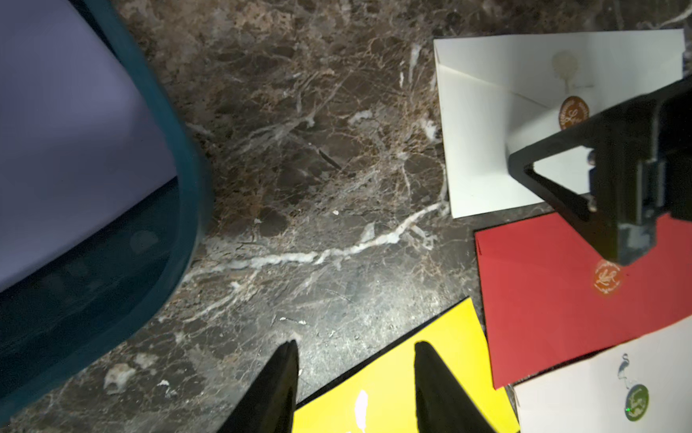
Prompt: Estimate how far from the lens the surface at [34, 286] is.
Response: 138 mm

Prompt: Estimate how far from the lens the surface at [343, 350] is.
Response: 175 mm

Prompt: Estimate how far from the lens the surface at [76, 72] is.
Response: 125 mm

Prompt: Estimate how far from the lens the surface at [454, 334] is.
Response: 190 mm

Prompt: Estimate how far from the lens the surface at [159, 12] is.
Response: 136 mm

Prompt: Estimate how far from the lens the surface at [438, 289] is.
Response: 185 mm

